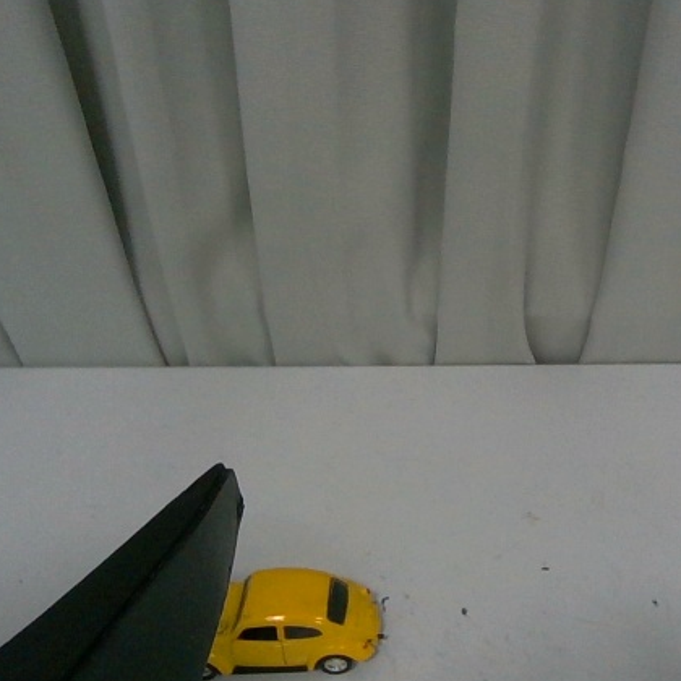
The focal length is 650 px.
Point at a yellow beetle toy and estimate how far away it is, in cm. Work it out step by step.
Position in the image: (292, 623)
Endpoints: (289, 567), (294, 671)
Size in the image = √((294 - 289)² + (671 - 567)²) = 104 px
Physical size ≈ 5.2 cm
Depth = focal length · physical size / size in the image = 650 · 5.2 / 104 = 32.5 cm
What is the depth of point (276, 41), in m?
0.396
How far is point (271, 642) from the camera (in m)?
0.315
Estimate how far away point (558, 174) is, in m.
0.456
